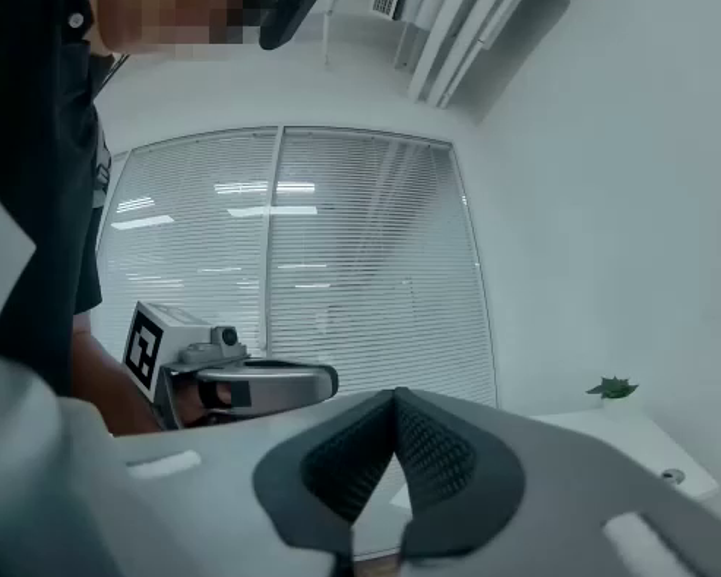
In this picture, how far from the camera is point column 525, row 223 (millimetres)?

1024 millimeters

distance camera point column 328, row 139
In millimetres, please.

1135 millimeters

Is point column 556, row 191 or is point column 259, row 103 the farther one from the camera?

point column 259, row 103

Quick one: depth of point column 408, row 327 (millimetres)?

1019 millimeters

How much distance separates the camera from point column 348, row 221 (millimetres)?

1068 millimeters

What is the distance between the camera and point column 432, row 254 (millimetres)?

1096 millimeters

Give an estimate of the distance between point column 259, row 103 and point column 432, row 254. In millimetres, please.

1459 millimeters

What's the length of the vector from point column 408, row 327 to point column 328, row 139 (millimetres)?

1136 millimeters

